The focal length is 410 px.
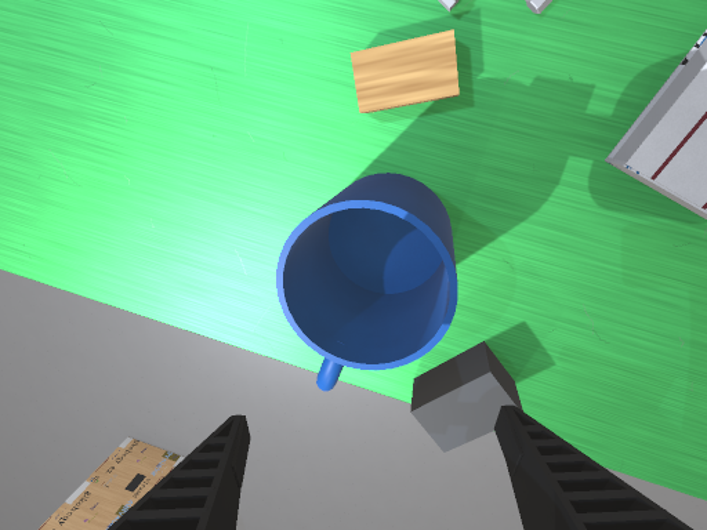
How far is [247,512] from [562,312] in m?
1.569

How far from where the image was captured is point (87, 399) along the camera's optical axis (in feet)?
4.639

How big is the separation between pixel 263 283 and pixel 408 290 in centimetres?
9.2

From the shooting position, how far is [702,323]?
0.215m

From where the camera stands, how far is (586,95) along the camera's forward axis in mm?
191

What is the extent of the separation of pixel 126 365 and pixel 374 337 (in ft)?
4.549

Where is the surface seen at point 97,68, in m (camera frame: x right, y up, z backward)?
(-0.146, 0.112, -0.232)

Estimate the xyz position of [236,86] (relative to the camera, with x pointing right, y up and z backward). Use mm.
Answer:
(-63, 97, -221)

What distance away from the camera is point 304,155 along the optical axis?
226 millimetres

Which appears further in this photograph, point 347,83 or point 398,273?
point 398,273

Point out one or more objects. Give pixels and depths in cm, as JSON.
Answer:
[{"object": "mug", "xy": [370, 276], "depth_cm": 23.8}, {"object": "block", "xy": [463, 396], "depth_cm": 22.1}]

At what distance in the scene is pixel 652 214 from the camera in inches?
7.96

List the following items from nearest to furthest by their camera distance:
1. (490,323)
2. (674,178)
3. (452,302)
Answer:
1. (452,302)
2. (674,178)
3. (490,323)

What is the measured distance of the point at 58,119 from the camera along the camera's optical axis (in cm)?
24.8

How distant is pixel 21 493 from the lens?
5.510ft

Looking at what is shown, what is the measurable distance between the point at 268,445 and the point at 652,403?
1277 millimetres

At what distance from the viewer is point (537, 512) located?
110 millimetres

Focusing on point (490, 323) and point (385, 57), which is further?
point (490, 323)
